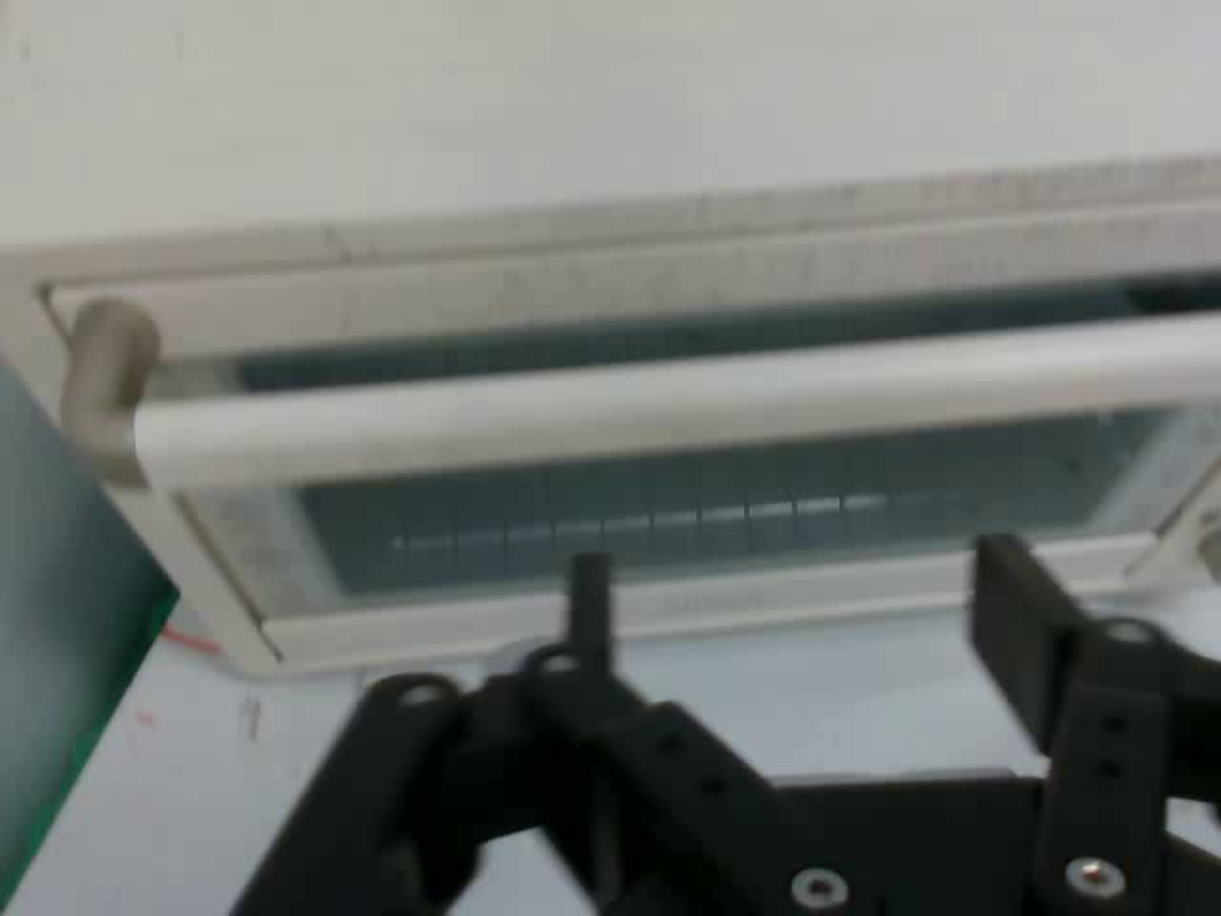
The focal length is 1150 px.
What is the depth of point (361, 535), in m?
0.575
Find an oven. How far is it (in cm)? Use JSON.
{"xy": [573, 113], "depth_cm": 30.9}
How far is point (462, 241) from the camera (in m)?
0.298
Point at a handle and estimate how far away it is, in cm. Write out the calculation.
Pixel: (670, 403)
Endpoints: (65, 395), (1137, 408)
Size in pixels = sqrt((1137 - 65)^2 + (408 - 395)^2) = 1072 px
True size ≈ 27.4 cm
Distance = focal length * true size / size in pixels = 1150 * 27.4 / 1072 = 29.4 cm
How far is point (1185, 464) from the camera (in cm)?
46.3
